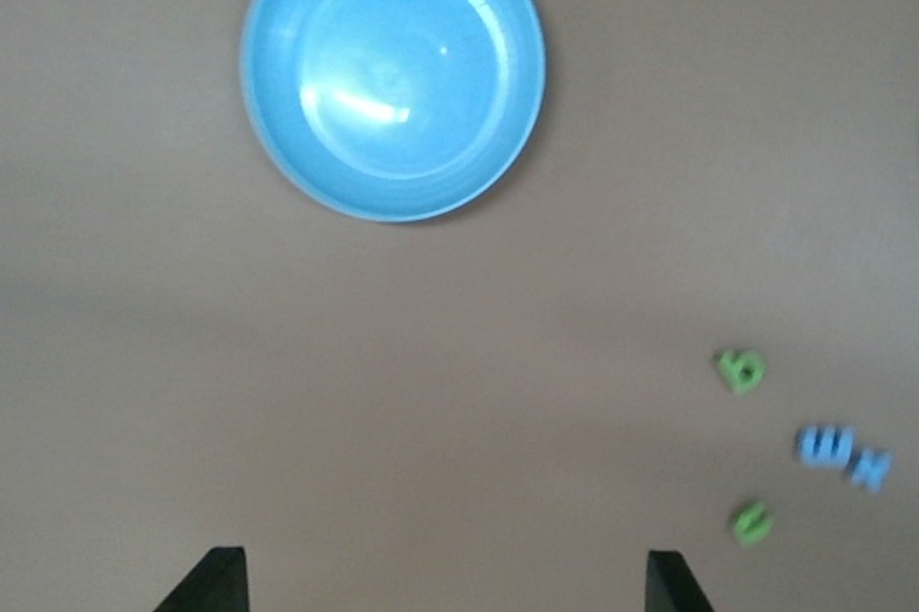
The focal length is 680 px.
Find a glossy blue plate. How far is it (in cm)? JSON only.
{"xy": [396, 44], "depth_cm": 46.0}
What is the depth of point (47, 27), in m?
0.47
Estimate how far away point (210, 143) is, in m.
0.48
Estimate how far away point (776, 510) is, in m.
0.52
